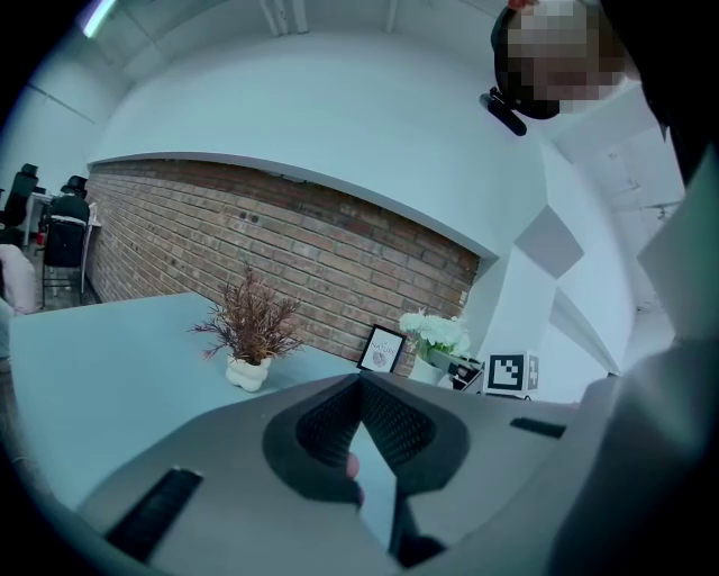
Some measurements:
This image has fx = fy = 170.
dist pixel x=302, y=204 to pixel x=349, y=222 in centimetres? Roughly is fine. about 23 cm
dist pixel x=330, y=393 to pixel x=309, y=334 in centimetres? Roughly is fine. about 69 cm
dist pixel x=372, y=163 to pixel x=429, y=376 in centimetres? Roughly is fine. about 72 cm
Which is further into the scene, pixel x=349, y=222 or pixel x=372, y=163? pixel x=349, y=222
